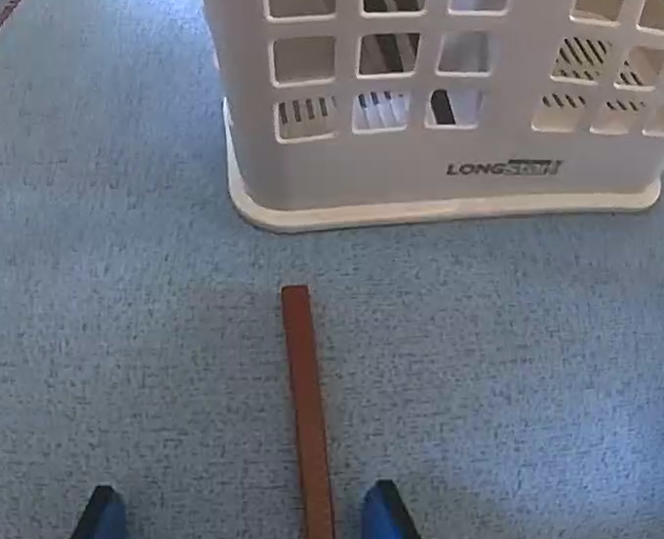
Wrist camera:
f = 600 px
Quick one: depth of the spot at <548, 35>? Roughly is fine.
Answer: Close to 0.11 meters.
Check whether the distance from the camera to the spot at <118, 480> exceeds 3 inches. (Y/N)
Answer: Y
